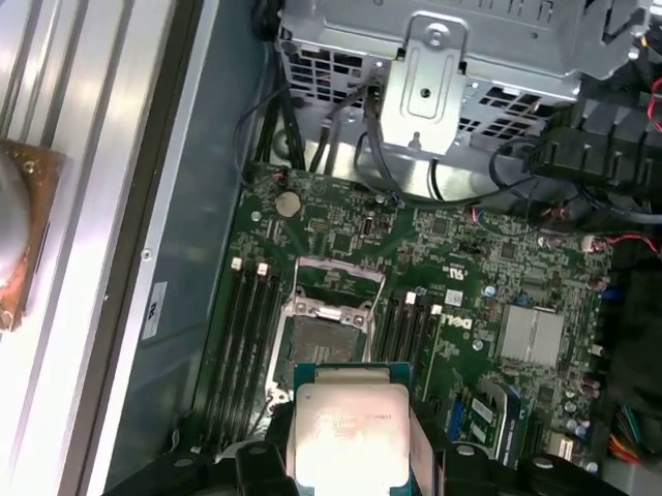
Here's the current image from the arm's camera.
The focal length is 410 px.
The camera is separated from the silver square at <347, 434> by 15.0 cm.
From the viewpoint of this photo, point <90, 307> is 34.9 cm away.
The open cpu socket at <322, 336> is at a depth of 32.3 cm.
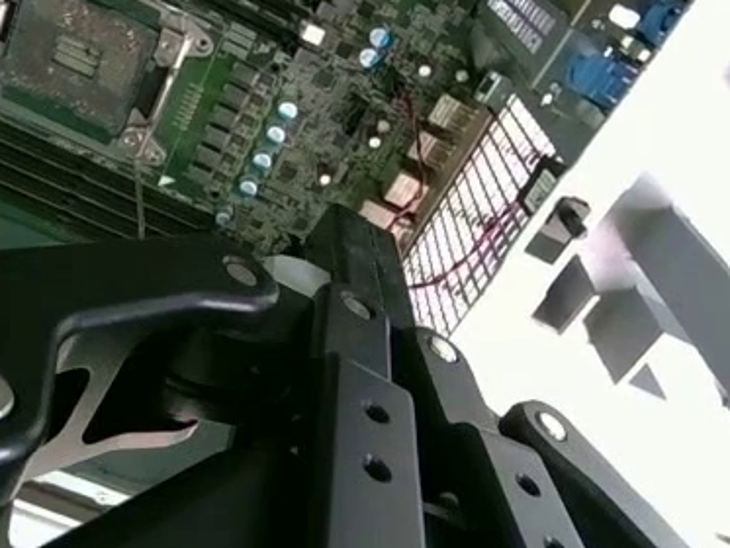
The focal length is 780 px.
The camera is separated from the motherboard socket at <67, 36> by 32.2 cm.
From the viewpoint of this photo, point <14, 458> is 6.6 cm away.
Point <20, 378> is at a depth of 7.3 cm.
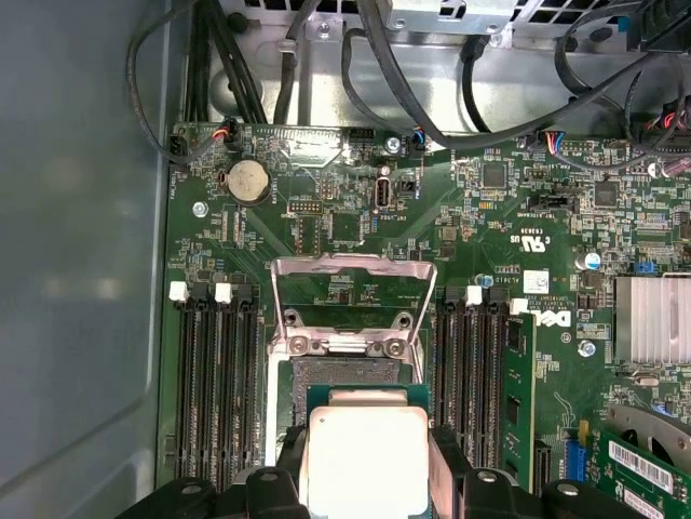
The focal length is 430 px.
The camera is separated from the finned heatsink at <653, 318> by 20.0 cm.
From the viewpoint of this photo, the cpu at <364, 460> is 14.8 cm away.
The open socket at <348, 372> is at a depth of 20.5 cm.
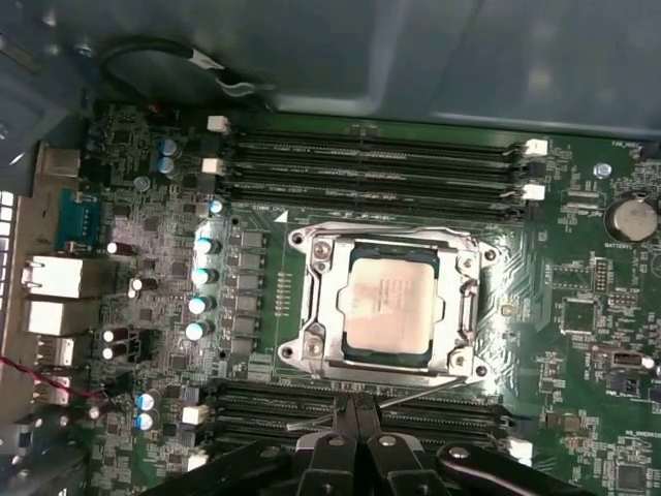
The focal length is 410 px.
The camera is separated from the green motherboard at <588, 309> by 19.7 cm.
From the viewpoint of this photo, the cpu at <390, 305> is 19.1 cm away.
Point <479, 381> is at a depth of 19.6 cm.
